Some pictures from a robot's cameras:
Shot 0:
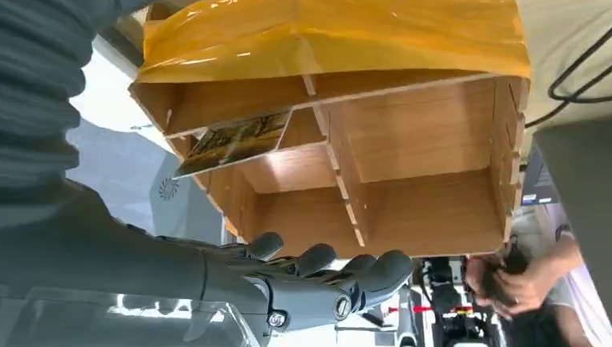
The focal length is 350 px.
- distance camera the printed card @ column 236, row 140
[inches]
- 6.9 inches
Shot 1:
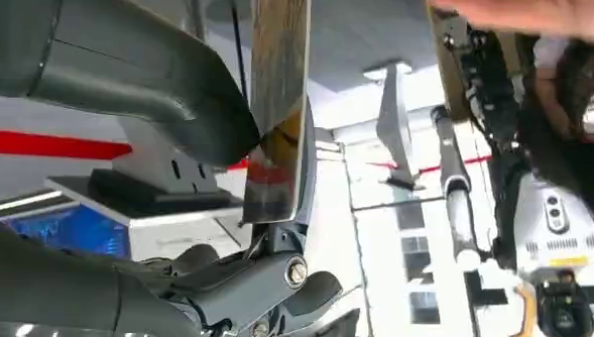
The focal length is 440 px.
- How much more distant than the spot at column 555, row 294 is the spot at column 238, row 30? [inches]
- 26.3 inches
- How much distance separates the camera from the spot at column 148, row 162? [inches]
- 40.5 inches
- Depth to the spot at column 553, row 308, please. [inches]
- 65.4 inches
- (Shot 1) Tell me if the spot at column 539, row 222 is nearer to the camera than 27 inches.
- no
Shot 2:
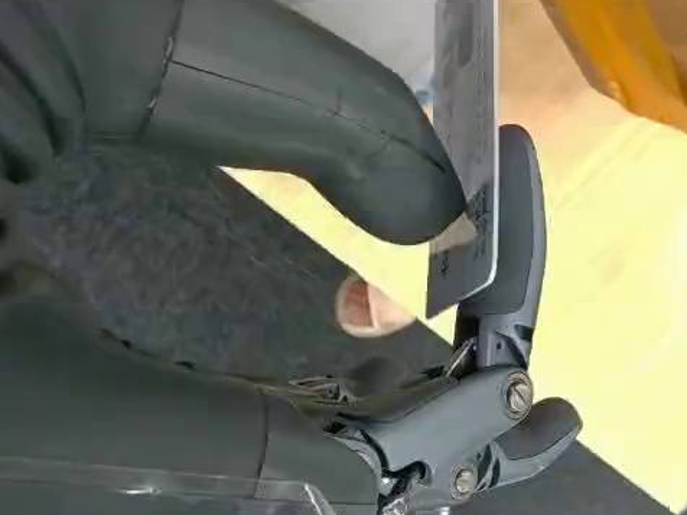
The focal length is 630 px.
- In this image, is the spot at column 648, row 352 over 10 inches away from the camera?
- yes
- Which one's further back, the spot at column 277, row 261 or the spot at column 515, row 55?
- the spot at column 277, row 261
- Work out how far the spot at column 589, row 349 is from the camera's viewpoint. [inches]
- 14.3 inches
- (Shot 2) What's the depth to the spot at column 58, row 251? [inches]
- 40.2 inches
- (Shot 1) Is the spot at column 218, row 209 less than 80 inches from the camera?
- yes
